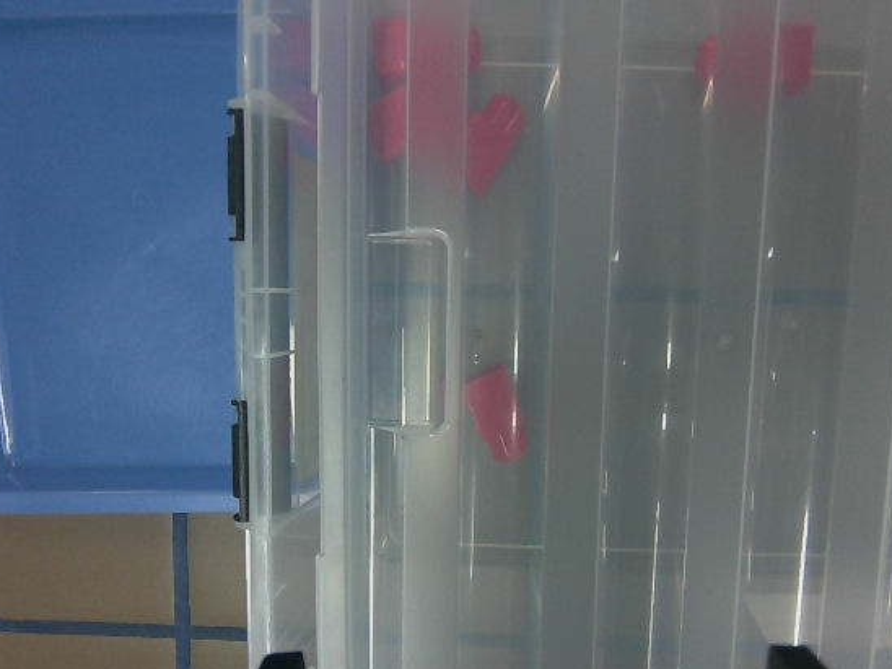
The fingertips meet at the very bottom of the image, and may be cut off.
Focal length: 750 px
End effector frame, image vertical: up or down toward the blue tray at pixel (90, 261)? Up
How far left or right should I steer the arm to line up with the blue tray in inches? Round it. 10 inches to the left
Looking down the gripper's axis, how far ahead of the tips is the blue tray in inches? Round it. 13 inches
